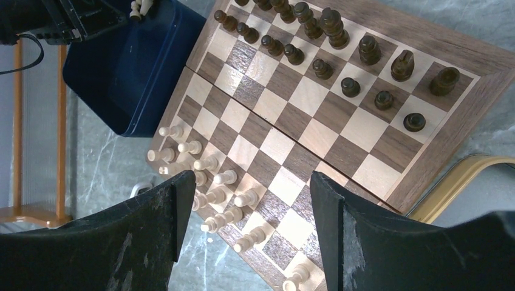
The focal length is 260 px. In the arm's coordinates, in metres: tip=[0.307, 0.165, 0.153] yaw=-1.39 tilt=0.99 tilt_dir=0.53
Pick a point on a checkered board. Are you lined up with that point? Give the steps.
Checkered board: pixel (354, 134)
Where the gripper would land if lowered straight down: (313, 167)
Offset right in the picture ≈ 0.039 m
Offset up in the picture ≈ 0.030 m
Picture right, in the arm's axes = (cos(yaw), sin(yaw)) = (cos(-1.39), sin(-1.39)) = (0.180, -0.984)
Picture up, in the arm's axes = (-sin(yaw), cos(yaw)) = (0.984, 0.180)
Move = offset right × picture right + offset up × picture up = 0.039 × (0.180, -0.984) + 0.030 × (0.984, 0.180) = (0.037, -0.033) m
Goal = tip + move = (0.307, 0.165) + (0.037, -0.033) = (0.344, 0.132) m
Length of the move = √(0.037² + (-0.033)²) = 0.050 m
Lined up (within 0.02 m)? 0.050 ≥ 0.02, so no
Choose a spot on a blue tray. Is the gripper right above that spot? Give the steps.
Blue tray: pixel (122, 70)
Where the gripper would land if lowered straight down: (313, 167)
Offset right in the picture ≈ -0.319 m
Offset up in the picture ≈ 0.148 m
Picture right, in the arm's axes = (cos(yaw), sin(yaw)) = (cos(-1.39), sin(-1.39)) = (0.180, -0.984)
Picture up, in the arm's axes = (-sin(yaw), cos(yaw)) = (0.984, 0.180)
Move = offset right × picture right + offset up × picture up = -0.319 × (0.180, -0.984) + 0.148 × (0.984, 0.180) = (0.088, 0.341) m
Goal = tip + move = (0.307, 0.165) + (0.088, 0.341) = (0.395, 0.506) m
Length of the move = √(0.088² + 0.341²) = 0.352 m
Lined up (within 0.02 m)? 0.352 ≥ 0.02, so no
